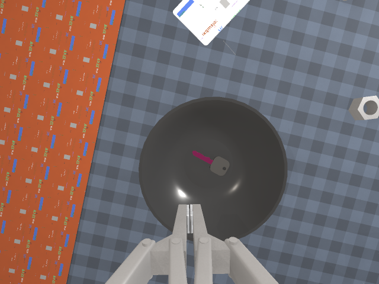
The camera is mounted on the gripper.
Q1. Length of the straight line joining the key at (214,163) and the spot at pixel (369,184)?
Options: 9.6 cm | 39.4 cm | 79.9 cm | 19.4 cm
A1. 19.4 cm

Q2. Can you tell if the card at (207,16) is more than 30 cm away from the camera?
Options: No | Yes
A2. No

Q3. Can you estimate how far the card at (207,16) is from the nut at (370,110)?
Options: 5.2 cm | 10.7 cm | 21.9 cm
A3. 21.9 cm

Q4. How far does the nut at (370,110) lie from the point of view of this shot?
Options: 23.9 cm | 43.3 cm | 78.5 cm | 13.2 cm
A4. 23.9 cm

